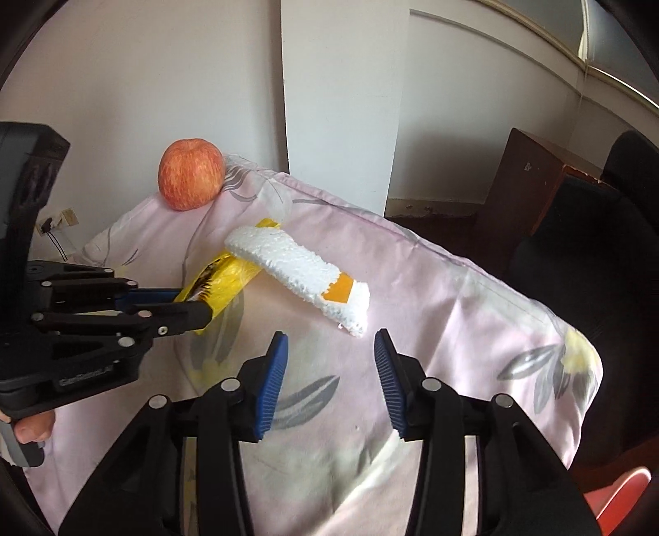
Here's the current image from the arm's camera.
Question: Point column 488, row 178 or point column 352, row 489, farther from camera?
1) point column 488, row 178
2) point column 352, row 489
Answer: 1

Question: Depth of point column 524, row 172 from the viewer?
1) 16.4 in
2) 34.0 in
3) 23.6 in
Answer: 1

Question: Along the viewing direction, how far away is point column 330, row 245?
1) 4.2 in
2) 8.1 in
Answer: 2

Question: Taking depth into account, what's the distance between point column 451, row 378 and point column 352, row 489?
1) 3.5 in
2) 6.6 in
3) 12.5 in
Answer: 1

